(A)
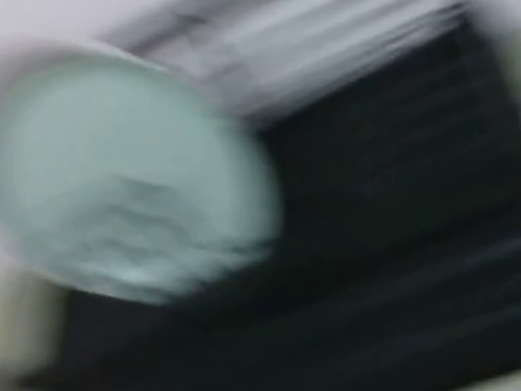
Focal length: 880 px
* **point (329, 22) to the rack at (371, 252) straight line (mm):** 218
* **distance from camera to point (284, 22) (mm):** 676
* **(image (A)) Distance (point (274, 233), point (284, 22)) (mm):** 178
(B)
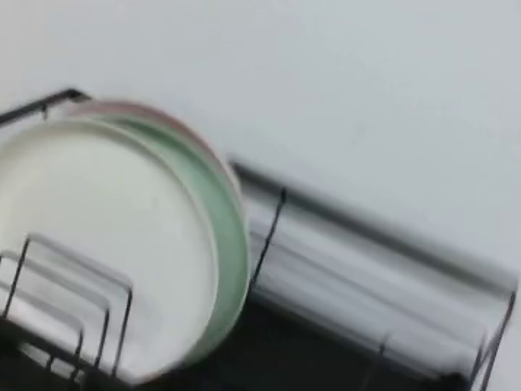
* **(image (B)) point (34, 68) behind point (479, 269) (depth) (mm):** 105
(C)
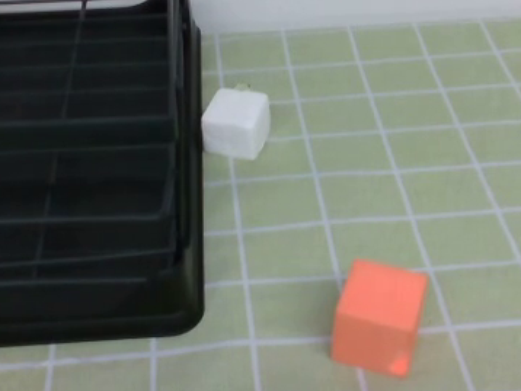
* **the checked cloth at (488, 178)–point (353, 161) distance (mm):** 80
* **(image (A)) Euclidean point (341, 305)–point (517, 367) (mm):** 111
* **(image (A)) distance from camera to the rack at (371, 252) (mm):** 535
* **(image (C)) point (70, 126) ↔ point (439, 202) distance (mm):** 235
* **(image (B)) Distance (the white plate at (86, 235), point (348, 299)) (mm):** 244
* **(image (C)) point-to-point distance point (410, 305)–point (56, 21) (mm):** 363
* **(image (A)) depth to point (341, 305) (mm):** 518
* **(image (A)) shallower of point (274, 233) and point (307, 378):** point (307, 378)
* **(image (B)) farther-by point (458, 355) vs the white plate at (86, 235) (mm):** 108
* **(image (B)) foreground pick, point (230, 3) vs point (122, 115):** point (122, 115)
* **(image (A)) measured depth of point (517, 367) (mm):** 445
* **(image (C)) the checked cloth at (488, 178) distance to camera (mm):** 528
